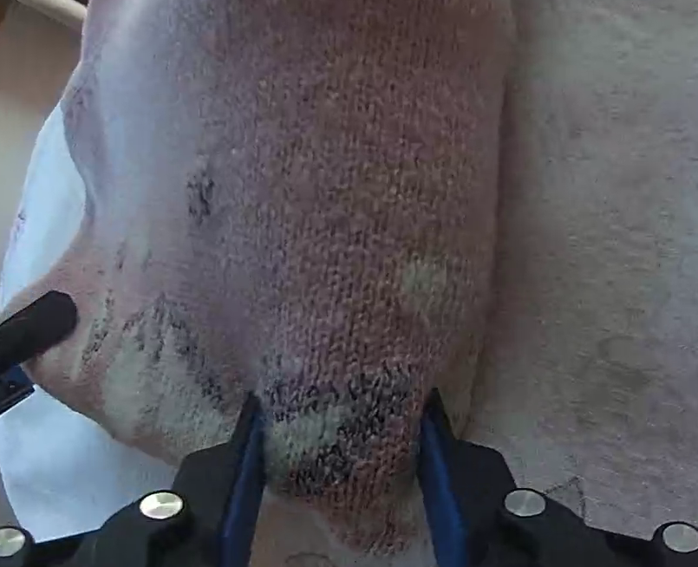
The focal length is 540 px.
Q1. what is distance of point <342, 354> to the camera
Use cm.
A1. roughly 10.9 centimetres

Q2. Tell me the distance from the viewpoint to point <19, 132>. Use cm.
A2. roughly 95.8 centimetres

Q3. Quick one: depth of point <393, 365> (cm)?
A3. roughly 10.9 centimetres

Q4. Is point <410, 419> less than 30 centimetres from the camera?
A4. yes

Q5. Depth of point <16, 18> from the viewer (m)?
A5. roughly 0.886 metres

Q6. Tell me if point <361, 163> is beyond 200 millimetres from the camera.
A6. no

